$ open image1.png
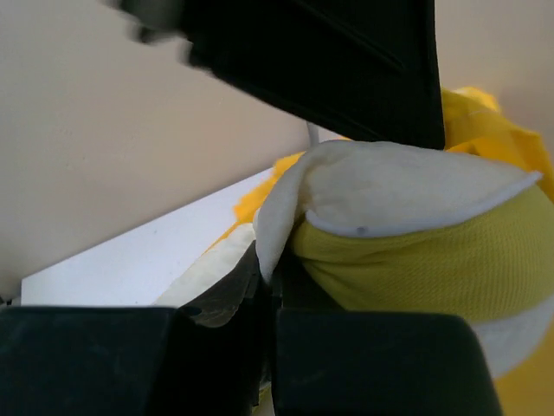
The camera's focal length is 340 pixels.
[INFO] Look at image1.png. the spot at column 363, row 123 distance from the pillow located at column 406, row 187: 24 mm.
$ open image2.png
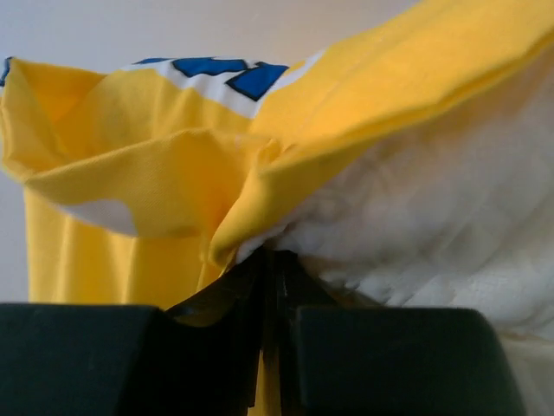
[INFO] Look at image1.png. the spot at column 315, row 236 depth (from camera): 104 mm.
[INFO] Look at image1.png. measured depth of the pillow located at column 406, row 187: 101 mm.
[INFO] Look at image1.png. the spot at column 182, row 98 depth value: 671 mm.
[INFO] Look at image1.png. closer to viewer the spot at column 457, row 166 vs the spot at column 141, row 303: The spot at column 457, row 166.
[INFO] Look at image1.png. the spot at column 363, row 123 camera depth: 108 mm.
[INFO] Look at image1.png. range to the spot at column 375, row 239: 98 mm.
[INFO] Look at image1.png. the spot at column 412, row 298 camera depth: 101 mm.
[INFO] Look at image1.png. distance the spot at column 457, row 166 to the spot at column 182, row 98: 651 mm.
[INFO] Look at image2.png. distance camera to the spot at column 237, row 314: 75 mm.
